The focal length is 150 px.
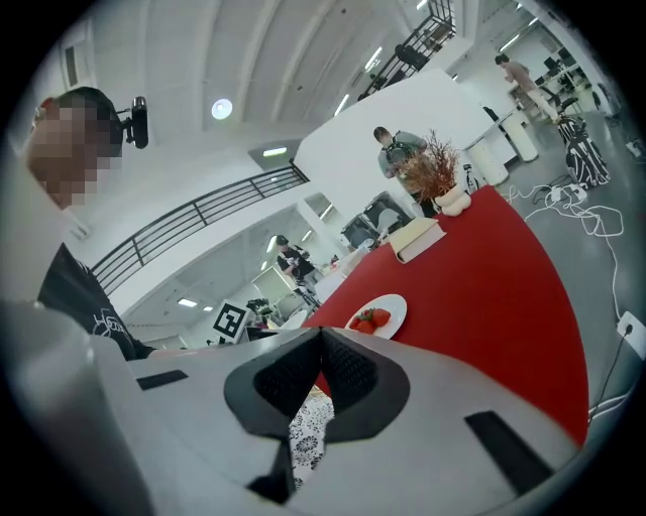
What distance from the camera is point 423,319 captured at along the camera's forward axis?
0.675ft

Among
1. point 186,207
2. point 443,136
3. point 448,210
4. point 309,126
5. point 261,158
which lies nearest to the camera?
point 448,210

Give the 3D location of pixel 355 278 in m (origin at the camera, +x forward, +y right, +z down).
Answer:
(0.666, 0.147, 0.107)

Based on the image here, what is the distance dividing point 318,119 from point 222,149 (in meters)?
4.82

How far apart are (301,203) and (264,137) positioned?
10.182ft

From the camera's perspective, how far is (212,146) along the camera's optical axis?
10.974 ft

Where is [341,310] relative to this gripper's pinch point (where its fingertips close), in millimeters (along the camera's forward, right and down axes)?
(366, 67, 129)

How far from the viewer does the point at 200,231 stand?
2.43 metres

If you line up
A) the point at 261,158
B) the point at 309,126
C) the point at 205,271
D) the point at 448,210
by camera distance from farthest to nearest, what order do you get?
the point at 309,126
the point at 261,158
the point at 205,271
the point at 448,210

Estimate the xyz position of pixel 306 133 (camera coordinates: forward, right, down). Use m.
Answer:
(5.383, -0.691, -5.079)

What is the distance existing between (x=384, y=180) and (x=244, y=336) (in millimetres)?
3514

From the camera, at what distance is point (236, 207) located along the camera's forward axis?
10.596 ft

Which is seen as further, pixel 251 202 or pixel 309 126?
pixel 309 126

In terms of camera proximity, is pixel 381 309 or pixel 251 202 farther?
pixel 251 202

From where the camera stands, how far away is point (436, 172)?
1.182ft

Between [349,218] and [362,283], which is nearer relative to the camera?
[362,283]

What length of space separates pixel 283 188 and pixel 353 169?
1997 millimetres

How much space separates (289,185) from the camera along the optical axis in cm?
417.5

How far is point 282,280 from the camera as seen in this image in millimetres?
7481

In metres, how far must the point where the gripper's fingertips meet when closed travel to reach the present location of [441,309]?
0.21

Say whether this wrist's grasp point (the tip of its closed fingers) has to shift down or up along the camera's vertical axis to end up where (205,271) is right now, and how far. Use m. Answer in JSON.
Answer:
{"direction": "down", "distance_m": 0.390}

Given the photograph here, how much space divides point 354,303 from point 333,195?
13.218 ft

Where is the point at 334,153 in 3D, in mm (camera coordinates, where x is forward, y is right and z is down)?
(3361, 289, -2498)

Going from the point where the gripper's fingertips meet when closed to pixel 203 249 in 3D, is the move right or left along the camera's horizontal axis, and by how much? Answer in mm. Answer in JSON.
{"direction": "left", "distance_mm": 2194}

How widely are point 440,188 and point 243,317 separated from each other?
0.60 m

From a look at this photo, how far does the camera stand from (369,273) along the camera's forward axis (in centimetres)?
58.2

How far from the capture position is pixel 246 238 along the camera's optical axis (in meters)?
3.75
